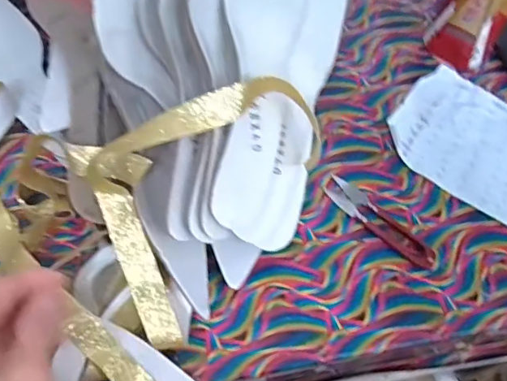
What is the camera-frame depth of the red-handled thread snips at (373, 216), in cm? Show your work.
Edge pixels: (328, 181), (432, 267)
Physical span across the line of sight ≈ 12.2 cm
Span in pixels = sqrt((432 - 328)^2 + (267 - 181)^2) = 135 px
Focal length ≈ 510 px
Distance = focal length * physical span / span in pixels = 510 * 12.2 / 135 = 46.1 cm
